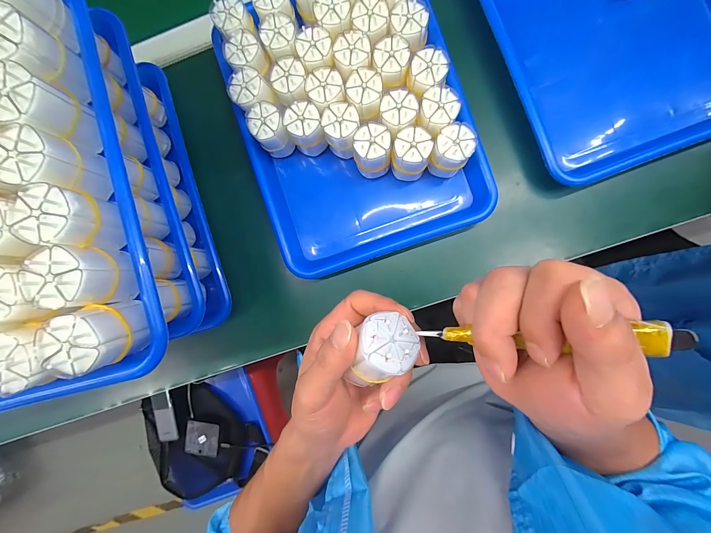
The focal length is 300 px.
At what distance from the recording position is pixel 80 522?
1.415 metres

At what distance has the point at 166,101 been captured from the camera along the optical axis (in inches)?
14.18

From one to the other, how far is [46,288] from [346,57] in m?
0.314

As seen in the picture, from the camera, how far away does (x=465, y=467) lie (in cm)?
28.1

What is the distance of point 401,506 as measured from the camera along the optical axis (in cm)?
24.5

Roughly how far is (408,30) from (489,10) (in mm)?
105

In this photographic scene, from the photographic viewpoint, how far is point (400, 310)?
20.0 cm

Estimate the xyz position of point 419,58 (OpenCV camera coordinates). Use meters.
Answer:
(0.063, -0.206, 0.297)

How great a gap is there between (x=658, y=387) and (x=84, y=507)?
2240 millimetres

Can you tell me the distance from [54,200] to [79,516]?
2050 mm

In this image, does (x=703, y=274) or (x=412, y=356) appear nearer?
(x=412, y=356)

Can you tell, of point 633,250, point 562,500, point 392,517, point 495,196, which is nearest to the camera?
point 562,500

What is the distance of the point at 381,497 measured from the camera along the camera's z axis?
254mm

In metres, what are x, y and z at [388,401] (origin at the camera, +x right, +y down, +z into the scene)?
(0.022, 0.093, 0.206)

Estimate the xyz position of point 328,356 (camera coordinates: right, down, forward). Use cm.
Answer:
(-1.7, 5.7, 18.8)

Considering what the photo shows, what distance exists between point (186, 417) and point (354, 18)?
830 millimetres

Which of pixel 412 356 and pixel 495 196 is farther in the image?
pixel 495 196

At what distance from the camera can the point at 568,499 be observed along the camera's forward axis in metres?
0.205

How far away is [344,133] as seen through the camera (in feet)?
1.002

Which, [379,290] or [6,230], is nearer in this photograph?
[6,230]

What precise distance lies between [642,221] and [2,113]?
57.1cm

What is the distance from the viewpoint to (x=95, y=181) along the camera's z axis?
8.95 inches

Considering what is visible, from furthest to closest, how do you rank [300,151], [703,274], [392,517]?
[703,274] > [300,151] > [392,517]
